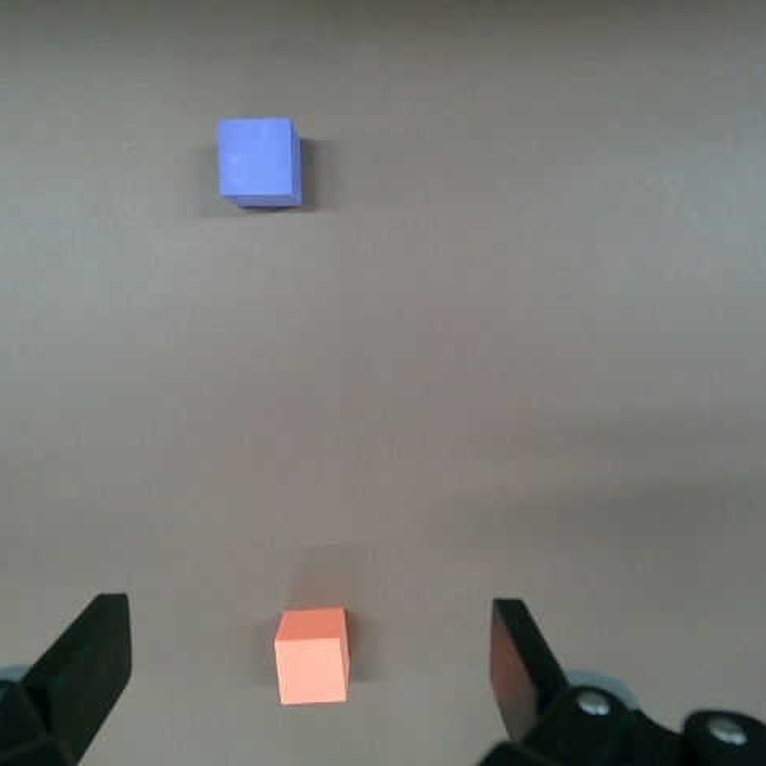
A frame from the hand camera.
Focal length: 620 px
gripper aperture needed for the blue block at (259, 150)?
6.5 centimeters
I'm curious how wide the orange block at (311, 647) is.
6.6 centimeters
